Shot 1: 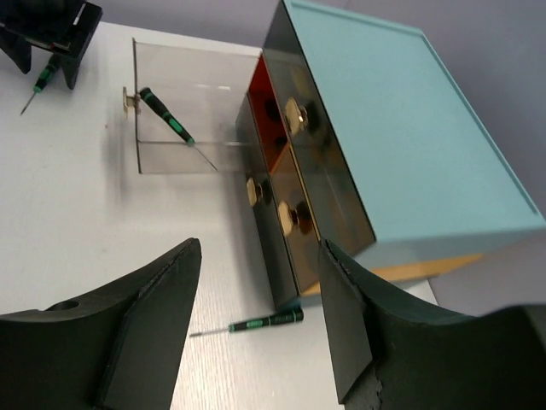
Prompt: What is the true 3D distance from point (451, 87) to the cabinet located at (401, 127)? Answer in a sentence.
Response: The estimated distance from the cabinet located at (401, 127) to point (451, 87) is 0.157 m.

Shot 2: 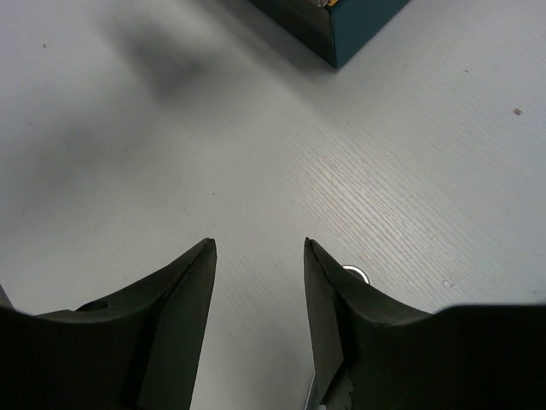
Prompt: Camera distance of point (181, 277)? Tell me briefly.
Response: Point (181, 277) has a depth from the camera of 0.098 m.

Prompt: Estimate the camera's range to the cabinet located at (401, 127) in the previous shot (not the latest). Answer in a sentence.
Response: The camera sees the cabinet located at (401, 127) in the previous shot (not the latest) at a depth of 0.353 m.

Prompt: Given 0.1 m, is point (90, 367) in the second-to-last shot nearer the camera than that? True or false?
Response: True

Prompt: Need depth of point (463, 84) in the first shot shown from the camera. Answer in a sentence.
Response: The camera's distance to point (463, 84) in the first shot shown comes out to 0.504 m.

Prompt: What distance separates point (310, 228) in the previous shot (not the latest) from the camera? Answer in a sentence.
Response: The z-distance from the camera to point (310, 228) in the previous shot (not the latest) is 0.352 m.

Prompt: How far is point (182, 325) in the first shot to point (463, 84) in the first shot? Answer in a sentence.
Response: The Euclidean distance from point (182, 325) in the first shot to point (463, 84) in the first shot measures 0.552 m.

